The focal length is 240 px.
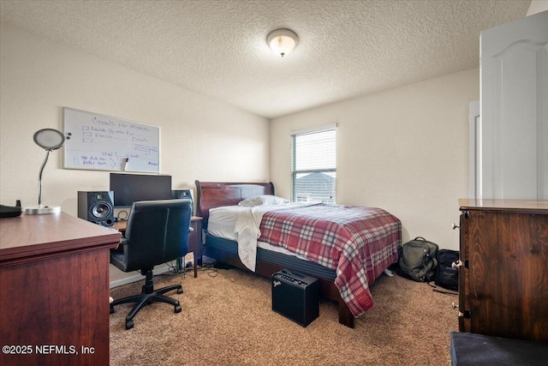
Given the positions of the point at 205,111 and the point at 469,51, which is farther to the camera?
the point at 205,111

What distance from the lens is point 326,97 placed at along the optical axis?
3678 mm

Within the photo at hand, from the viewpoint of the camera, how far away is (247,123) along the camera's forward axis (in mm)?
4324

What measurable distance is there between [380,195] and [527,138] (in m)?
2.16

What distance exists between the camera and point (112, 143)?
2.65m

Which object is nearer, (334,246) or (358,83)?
(334,246)

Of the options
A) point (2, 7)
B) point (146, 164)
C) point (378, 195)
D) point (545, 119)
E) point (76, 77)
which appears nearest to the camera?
point (545, 119)

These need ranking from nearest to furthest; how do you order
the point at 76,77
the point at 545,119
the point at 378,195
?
the point at 545,119
the point at 76,77
the point at 378,195

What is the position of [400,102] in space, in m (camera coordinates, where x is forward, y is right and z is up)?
(3.29, 1.77, 1.13)

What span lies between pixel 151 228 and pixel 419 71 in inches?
134

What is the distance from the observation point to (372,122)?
3.53m

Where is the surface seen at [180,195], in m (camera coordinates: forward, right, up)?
(2.99, -1.19, -0.15)

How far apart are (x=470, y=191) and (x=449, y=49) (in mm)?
1586

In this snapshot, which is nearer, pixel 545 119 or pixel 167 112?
pixel 545 119

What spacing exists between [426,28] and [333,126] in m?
1.90

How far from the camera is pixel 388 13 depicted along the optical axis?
1.91 meters

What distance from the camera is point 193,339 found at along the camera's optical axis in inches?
67.3

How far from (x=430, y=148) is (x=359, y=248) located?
1.99m

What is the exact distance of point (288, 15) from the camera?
6.29 ft

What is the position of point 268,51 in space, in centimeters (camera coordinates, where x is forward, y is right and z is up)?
(244, -6, 136)

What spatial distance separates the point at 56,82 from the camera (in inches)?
90.0

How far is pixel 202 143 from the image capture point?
3.54 meters

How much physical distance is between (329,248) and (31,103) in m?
2.98
